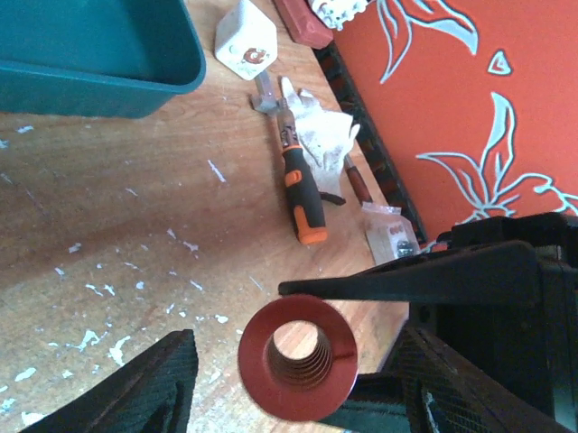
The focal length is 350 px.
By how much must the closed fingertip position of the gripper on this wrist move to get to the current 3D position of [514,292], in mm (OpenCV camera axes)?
(67, -11, 12)

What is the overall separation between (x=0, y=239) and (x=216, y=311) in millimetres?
153

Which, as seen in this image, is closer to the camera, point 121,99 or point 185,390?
point 185,390

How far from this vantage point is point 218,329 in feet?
0.94

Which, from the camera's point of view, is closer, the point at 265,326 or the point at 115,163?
the point at 265,326

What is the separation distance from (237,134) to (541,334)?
0.35 metres

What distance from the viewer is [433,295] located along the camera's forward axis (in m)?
0.11

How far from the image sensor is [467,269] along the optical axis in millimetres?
109

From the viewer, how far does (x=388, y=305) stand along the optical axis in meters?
0.53

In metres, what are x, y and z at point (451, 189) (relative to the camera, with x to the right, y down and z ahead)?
(0.305, -0.061, 0.687)

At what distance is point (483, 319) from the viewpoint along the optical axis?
130 mm

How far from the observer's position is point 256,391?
83 millimetres

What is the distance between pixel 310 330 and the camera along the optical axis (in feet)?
1.22

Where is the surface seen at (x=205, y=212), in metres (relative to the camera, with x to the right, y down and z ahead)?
(-0.082, -0.008, 0.321)

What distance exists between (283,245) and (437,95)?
1.522 feet

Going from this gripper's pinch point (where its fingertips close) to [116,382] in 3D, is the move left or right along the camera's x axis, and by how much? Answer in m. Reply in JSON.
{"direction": "left", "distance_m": 0.033}

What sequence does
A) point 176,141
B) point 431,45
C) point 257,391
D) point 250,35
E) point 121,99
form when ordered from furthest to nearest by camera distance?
point 431,45 > point 250,35 > point 176,141 > point 121,99 > point 257,391

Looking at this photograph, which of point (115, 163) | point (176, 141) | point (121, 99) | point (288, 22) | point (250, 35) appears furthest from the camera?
point (288, 22)

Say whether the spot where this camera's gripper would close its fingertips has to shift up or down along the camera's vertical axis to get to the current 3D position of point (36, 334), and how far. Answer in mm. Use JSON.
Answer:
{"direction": "down", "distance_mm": 30}

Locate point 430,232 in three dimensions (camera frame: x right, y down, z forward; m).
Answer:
(0.281, 0.024, 0.731)

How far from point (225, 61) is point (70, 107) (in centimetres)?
22.4

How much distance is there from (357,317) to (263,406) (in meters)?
0.39

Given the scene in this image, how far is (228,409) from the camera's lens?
0.27 meters

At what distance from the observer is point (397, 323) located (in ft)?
1.74

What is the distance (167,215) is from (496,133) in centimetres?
58.9

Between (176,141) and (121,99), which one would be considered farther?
(176,141)

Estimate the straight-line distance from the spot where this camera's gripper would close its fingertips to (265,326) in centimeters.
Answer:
1.5
